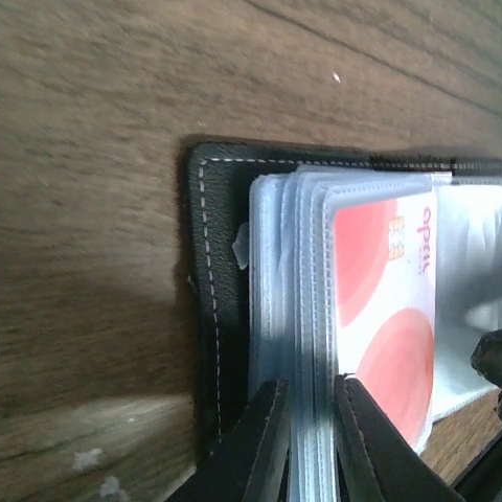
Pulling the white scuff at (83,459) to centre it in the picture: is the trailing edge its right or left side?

left

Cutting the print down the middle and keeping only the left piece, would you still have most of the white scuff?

yes

